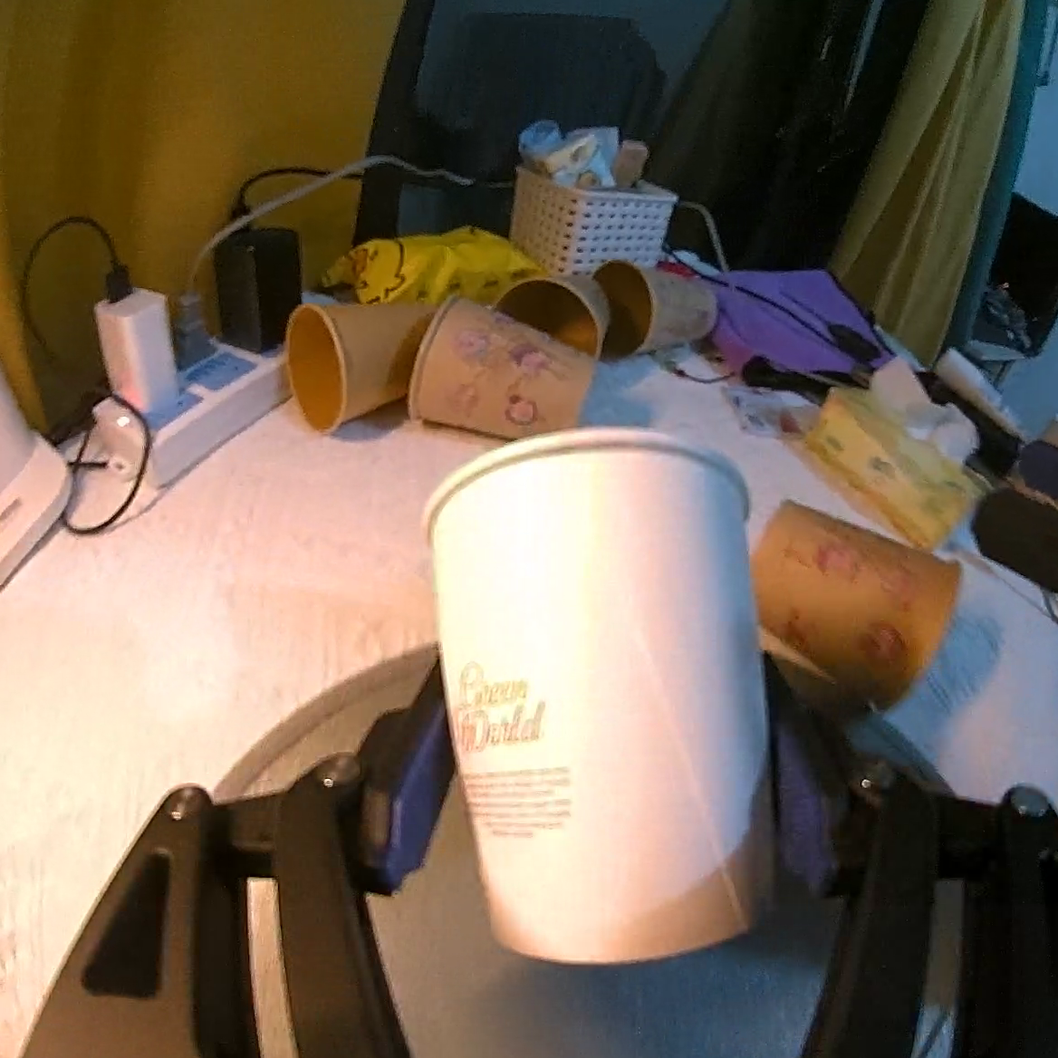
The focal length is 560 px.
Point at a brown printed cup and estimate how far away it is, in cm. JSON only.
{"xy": [492, 375], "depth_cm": 25.9}
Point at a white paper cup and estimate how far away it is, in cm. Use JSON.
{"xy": [592, 572], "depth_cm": 8.3}
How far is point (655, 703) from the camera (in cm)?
7.8
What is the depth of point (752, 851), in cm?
7.4
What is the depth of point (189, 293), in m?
0.230
